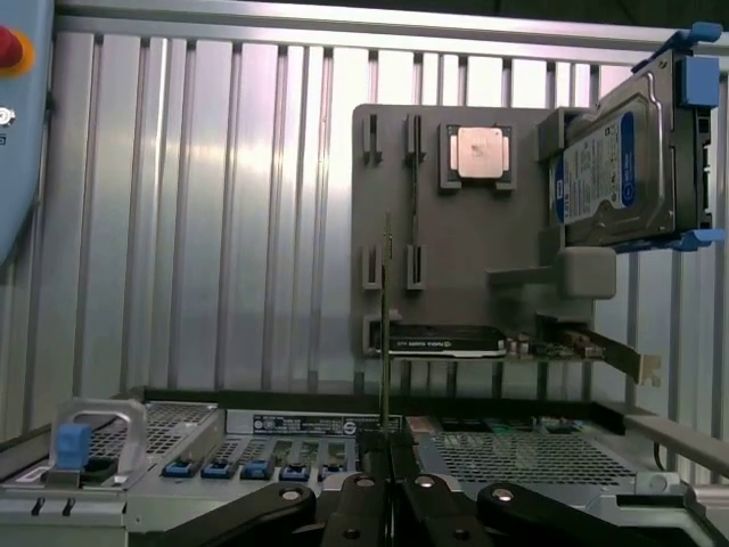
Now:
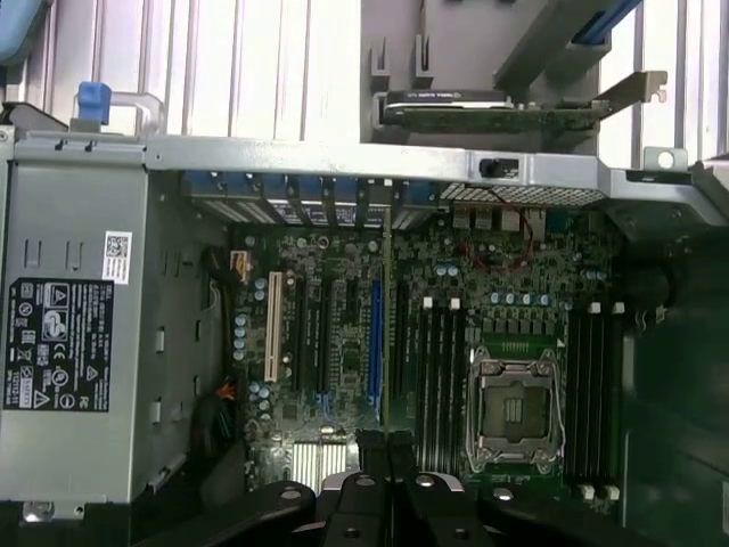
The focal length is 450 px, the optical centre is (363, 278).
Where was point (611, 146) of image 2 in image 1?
hidden
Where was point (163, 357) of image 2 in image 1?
out of view
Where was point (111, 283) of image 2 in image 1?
out of view
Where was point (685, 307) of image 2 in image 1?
out of view
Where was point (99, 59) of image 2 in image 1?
[86, 260]
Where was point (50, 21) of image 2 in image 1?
[38, 222]
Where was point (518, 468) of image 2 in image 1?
out of view
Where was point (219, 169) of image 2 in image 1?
hidden
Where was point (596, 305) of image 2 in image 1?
hidden
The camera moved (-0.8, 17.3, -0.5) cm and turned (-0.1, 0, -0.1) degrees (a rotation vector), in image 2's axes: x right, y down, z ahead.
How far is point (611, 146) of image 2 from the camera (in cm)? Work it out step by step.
Same point in image 1: hidden, so can't triangulate
Estimated depth ~ 39.7 cm
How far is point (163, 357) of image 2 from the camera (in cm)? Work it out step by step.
Same point in image 1: out of view, so can't triangulate
Estimated depth ~ 24.9 cm
